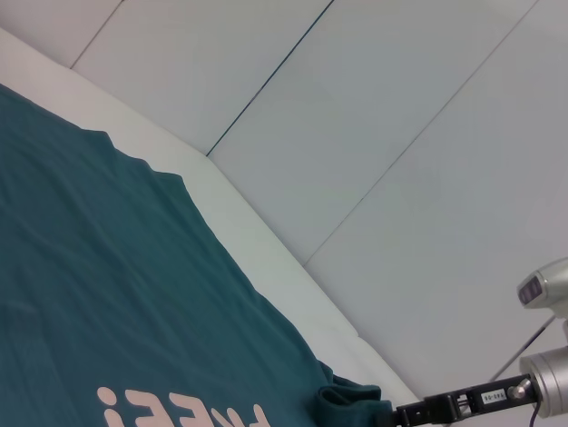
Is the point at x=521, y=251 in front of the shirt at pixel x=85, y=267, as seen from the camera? No.
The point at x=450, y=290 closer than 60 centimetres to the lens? No.
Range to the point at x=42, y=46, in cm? Approx. 92.1 centimetres.
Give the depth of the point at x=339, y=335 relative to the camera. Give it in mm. Approx. 846 millimetres.
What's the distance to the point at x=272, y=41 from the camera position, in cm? Approx. 117.5 centimetres.
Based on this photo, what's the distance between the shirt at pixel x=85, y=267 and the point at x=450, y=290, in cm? Approx. 64.0 centimetres.
